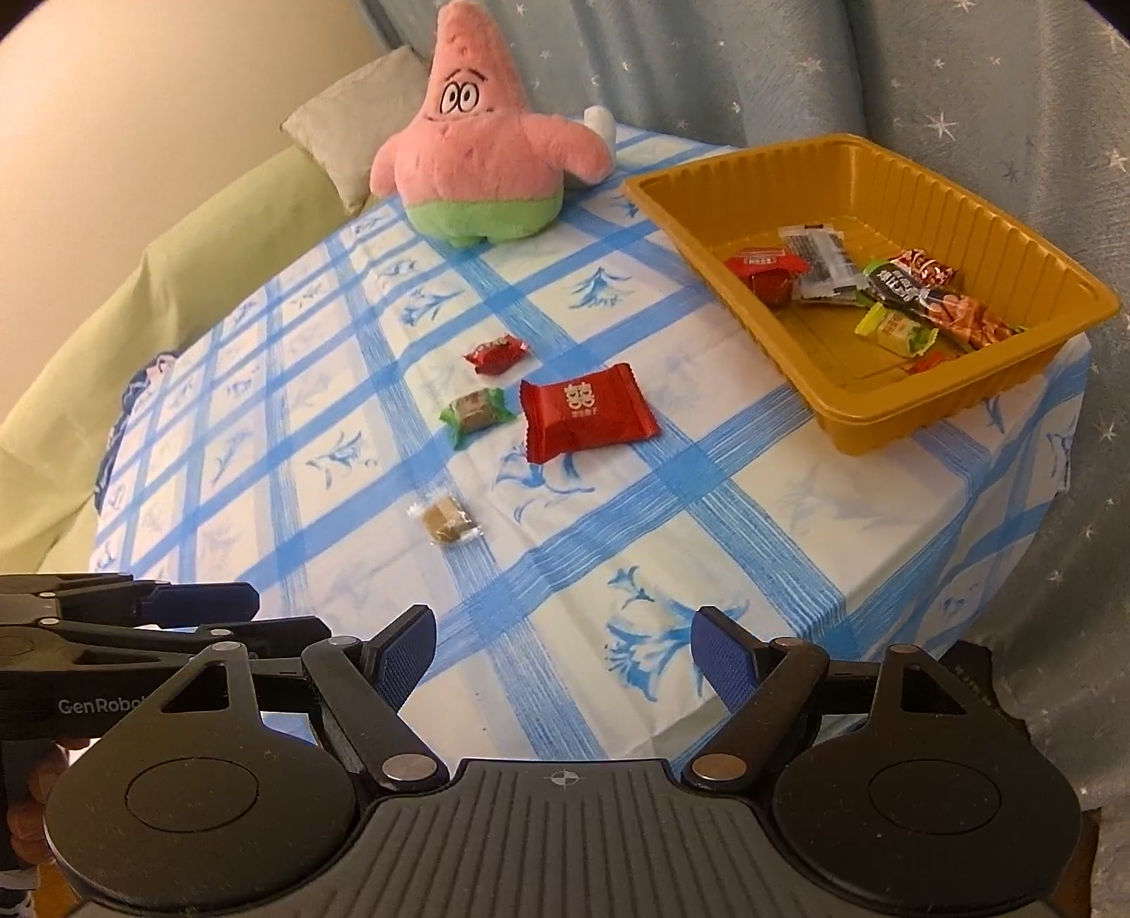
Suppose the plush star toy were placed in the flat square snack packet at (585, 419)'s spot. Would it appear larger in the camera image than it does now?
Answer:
Yes
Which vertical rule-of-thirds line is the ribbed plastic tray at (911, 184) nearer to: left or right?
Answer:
Right
